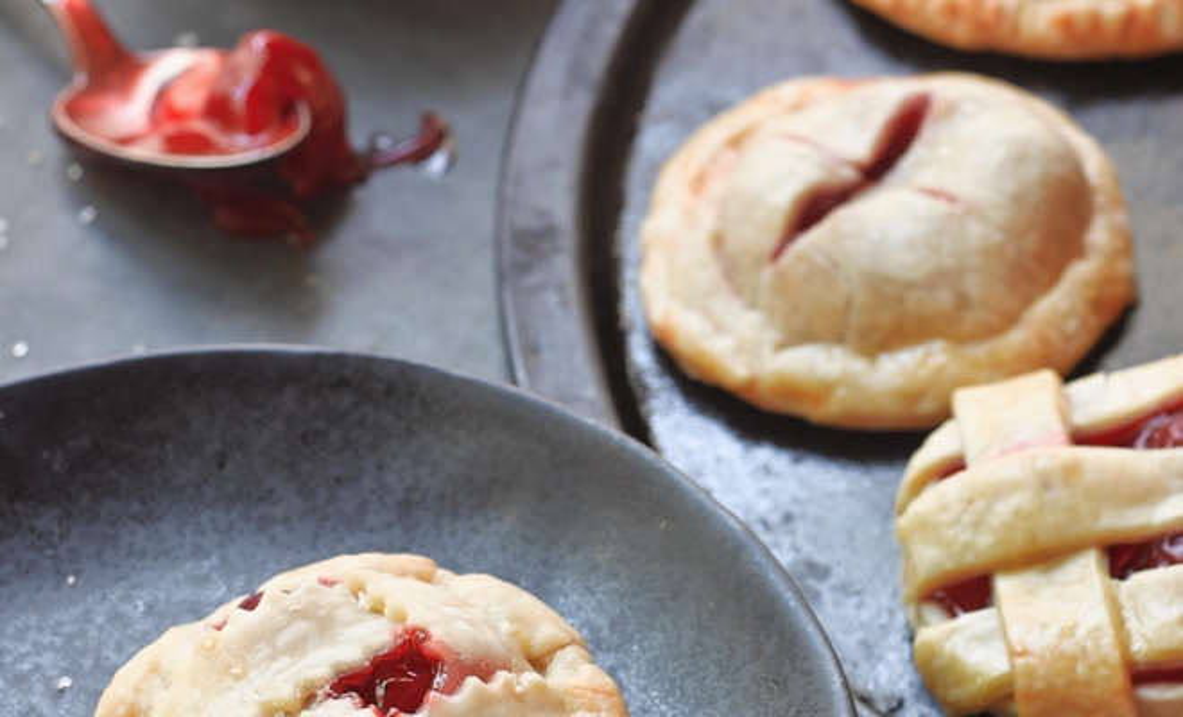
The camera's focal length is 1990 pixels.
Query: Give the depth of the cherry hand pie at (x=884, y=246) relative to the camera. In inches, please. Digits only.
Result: 13.7
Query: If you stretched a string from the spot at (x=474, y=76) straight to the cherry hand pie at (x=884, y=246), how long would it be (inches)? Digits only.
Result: 4.9
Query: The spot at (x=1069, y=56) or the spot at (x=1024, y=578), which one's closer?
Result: spot at (x=1024, y=578)
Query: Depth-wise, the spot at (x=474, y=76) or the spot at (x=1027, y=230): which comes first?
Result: spot at (x=1027, y=230)
